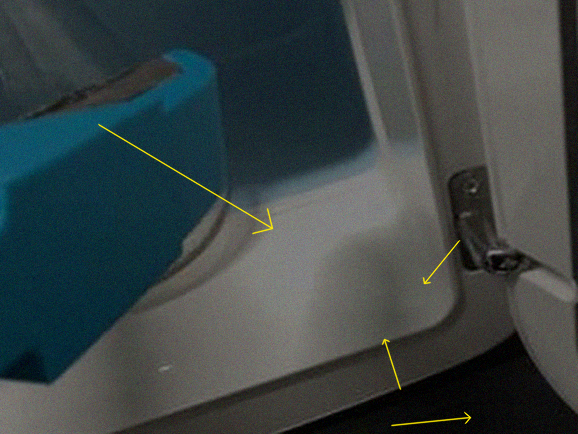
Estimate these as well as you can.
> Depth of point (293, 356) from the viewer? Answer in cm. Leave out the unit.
23.7
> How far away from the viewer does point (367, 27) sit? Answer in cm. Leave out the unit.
22.2
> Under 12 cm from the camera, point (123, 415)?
No
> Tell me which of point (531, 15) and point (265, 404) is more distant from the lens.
point (265, 404)
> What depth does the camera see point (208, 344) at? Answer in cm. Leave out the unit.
25.2
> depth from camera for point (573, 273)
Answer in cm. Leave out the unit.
17.6
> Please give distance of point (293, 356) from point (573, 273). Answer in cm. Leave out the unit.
9.4
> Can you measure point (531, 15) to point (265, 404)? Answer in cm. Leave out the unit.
14.5
